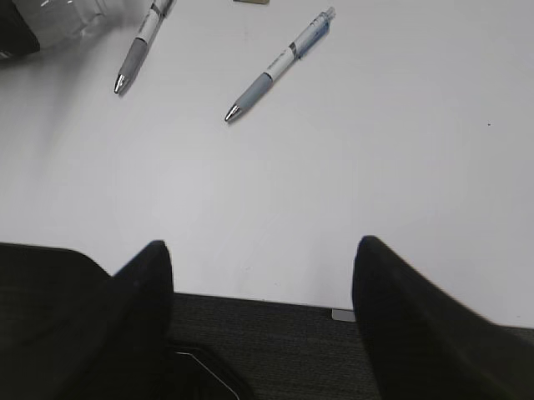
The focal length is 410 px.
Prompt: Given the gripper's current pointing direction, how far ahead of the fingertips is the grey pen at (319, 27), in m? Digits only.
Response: 0.287

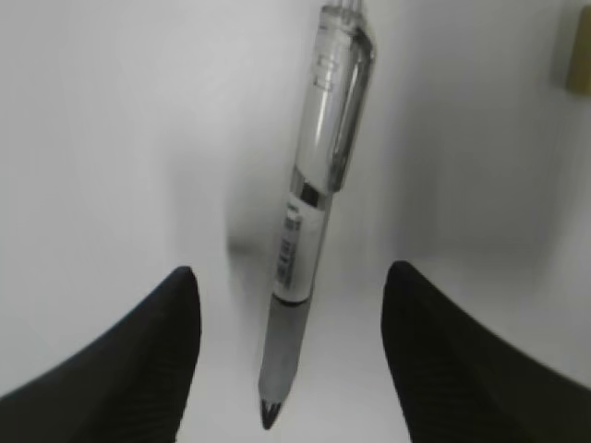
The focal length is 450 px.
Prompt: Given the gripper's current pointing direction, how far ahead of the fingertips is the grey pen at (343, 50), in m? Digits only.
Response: 0.017

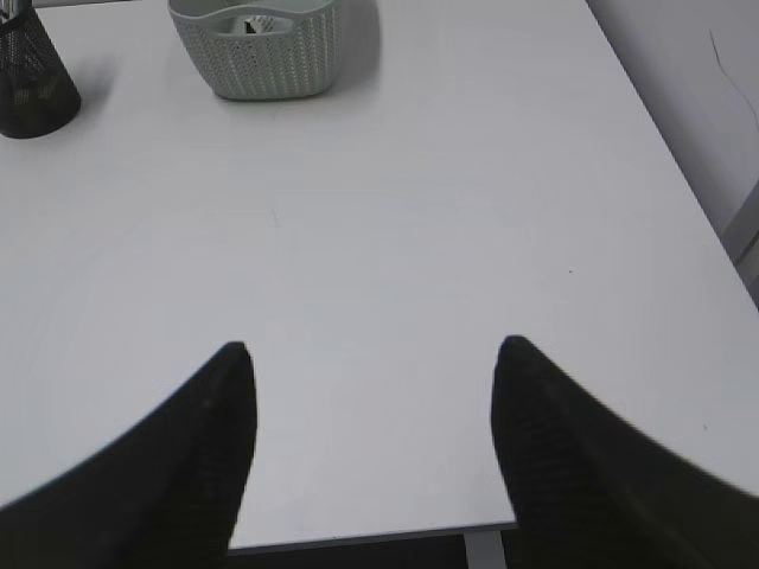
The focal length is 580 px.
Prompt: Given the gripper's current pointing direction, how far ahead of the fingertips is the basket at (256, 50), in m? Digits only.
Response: 0.414

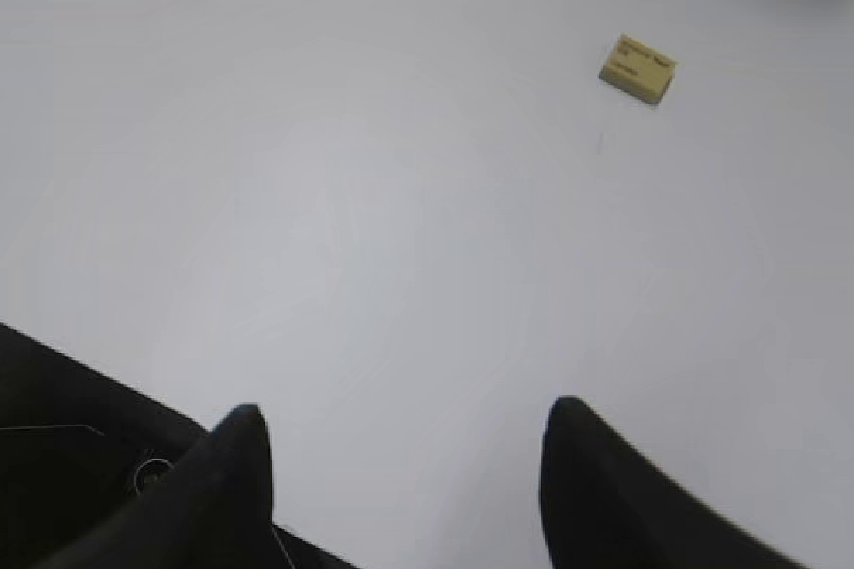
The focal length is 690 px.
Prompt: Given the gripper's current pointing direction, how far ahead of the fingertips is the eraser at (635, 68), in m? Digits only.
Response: 0.261

